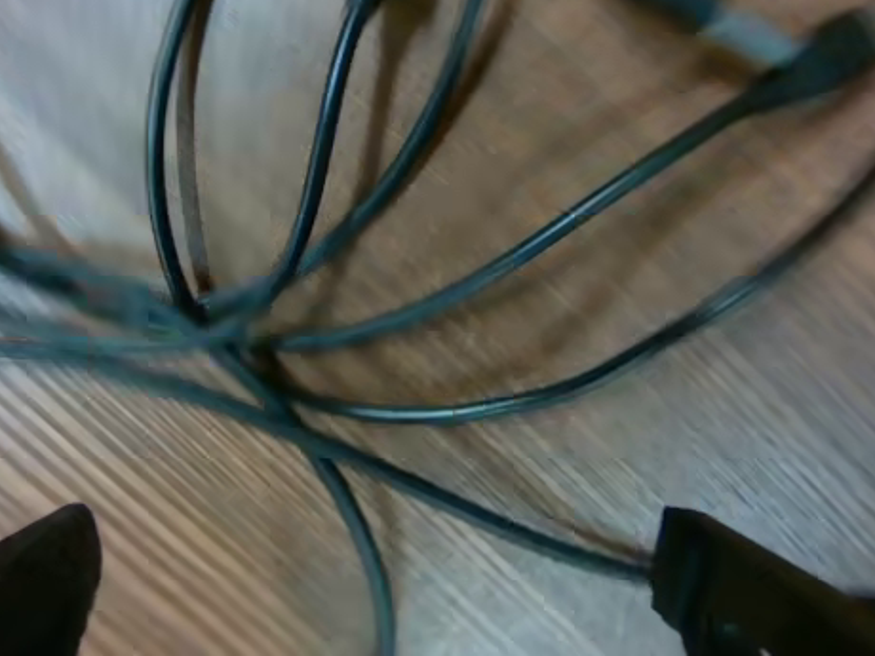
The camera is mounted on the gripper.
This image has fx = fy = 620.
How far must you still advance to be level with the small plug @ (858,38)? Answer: 4 centimeters
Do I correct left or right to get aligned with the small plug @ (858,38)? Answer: right
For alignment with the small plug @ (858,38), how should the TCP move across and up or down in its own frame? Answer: 8 centimeters right / 7 centimeters up
